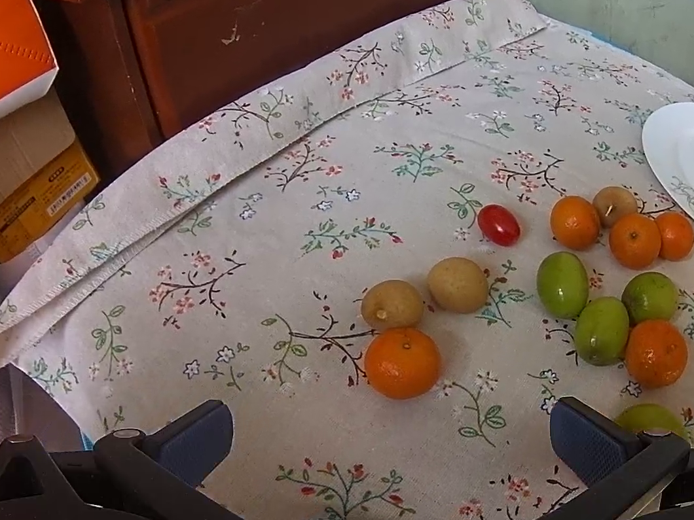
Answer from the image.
gripper opening for the orange at (401,360): 3 centimetres.
the red tomato at (499,225) or the orange at (401,360) farther away: The red tomato.
